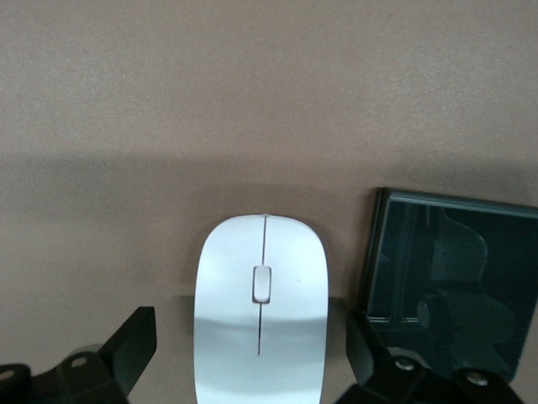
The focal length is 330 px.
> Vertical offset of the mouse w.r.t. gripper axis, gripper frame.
up by 3cm
